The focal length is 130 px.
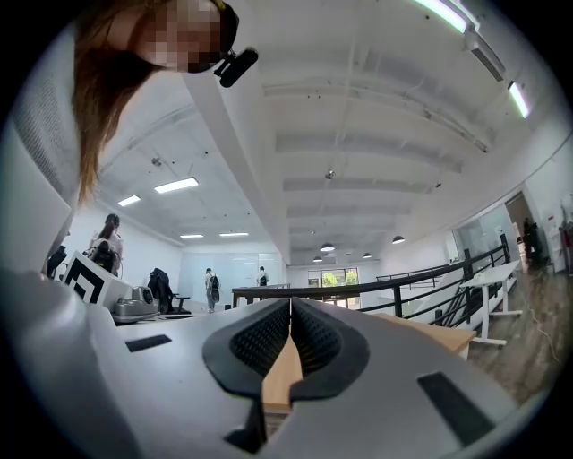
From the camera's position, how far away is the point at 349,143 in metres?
2.587

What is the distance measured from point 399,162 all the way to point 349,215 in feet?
8.575

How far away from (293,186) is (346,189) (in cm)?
161.6

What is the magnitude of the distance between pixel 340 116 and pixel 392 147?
1578 mm

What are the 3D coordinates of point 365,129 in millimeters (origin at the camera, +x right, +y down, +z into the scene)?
(1569, -2078, 2203)

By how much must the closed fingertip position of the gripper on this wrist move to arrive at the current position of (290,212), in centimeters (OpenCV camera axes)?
(3.9, -76.3, 517.2)

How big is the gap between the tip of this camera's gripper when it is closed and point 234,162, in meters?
1.486

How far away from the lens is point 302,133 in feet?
7.943

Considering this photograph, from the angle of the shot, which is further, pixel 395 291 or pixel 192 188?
pixel 192 188

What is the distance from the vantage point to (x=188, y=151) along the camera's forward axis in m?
2.490

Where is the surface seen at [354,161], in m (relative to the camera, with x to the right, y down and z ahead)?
(1.649, -1.751, 3.073)

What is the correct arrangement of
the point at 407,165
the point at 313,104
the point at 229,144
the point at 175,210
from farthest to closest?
the point at 175,210 → the point at 407,165 → the point at 313,104 → the point at 229,144

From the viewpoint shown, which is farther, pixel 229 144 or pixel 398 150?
pixel 398 150

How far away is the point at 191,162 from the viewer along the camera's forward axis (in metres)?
2.800

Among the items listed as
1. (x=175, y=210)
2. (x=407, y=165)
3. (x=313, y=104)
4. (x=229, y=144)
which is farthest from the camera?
(x=175, y=210)

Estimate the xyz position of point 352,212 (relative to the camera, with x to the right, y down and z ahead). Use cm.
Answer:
(244.8, -67.3, 500.7)

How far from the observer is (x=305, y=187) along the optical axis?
3.946 meters

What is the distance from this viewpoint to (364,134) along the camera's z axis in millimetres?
2308

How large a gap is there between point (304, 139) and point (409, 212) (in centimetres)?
552.8

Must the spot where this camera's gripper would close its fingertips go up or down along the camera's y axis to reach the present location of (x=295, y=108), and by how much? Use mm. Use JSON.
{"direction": "up", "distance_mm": 2211}

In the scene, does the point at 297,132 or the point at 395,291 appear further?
the point at 297,132

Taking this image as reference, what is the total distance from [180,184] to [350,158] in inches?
157.48

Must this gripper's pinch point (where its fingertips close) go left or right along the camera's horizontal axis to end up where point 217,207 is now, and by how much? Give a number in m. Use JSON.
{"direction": "left", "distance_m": 2.708}

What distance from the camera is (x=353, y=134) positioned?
2.343 m

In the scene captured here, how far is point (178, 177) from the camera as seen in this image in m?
3.146

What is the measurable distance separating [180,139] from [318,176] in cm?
355.1

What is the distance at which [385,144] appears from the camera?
8.096 feet
